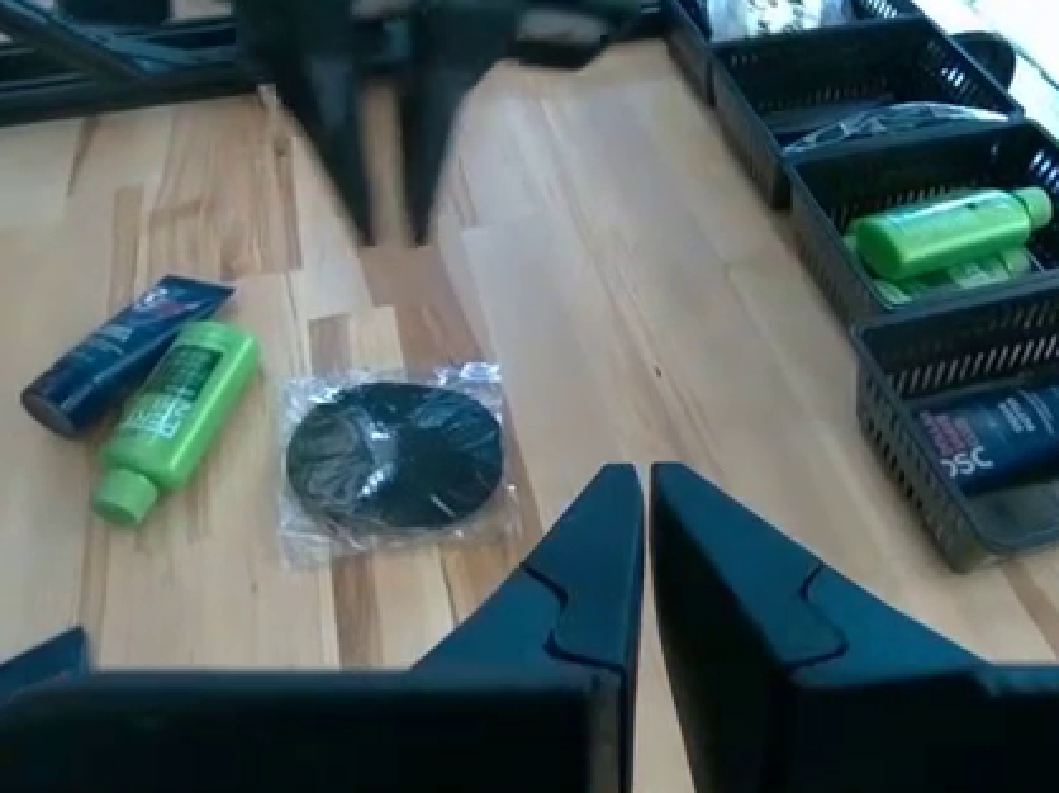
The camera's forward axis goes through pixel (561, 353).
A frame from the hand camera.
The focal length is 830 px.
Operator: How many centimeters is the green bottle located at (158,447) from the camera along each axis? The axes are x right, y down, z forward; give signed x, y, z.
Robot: (-17.5, 4.1, 34.2)
